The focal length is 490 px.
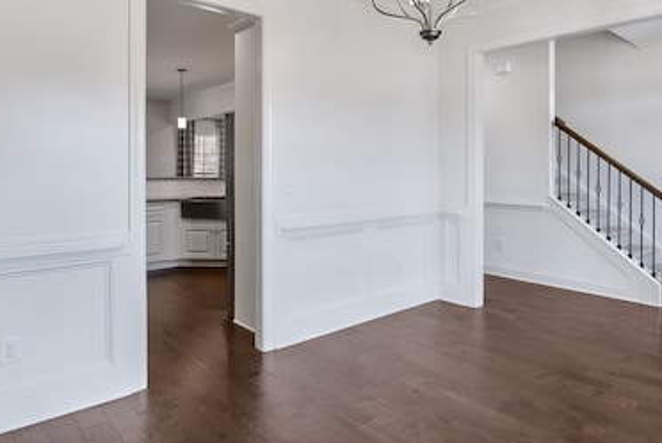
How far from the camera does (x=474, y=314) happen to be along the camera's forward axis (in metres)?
4.43

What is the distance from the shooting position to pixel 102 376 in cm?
302

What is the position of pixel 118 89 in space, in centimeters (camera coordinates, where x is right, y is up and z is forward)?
(-122, 78, 290)

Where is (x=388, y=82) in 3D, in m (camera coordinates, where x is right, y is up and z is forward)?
(0.54, 1.28, 4.29)

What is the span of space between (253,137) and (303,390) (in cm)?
190

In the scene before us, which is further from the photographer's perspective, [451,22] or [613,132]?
[613,132]

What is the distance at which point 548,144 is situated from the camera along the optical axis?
16.9 feet

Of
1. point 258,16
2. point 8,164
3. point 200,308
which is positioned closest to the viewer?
point 8,164

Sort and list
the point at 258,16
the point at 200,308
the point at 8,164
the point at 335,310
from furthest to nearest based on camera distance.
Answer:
1. the point at 200,308
2. the point at 335,310
3. the point at 258,16
4. the point at 8,164

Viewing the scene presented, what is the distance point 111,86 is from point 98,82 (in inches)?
2.6

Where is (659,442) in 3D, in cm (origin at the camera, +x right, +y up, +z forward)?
(159, -105, 233)

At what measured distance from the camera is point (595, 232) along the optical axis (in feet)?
15.9

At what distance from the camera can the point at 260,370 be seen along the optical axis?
11.2 ft

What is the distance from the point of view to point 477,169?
4483 mm

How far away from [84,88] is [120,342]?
4.83 feet

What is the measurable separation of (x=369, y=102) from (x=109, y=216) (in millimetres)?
2243

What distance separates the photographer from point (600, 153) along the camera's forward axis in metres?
4.89

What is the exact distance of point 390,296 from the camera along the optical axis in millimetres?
4517

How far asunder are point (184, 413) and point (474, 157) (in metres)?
3.14

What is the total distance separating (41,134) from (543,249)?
4795 mm

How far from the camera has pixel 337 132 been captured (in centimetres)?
396

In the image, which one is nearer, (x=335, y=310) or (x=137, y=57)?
(x=137, y=57)

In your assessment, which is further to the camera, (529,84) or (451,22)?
(529,84)
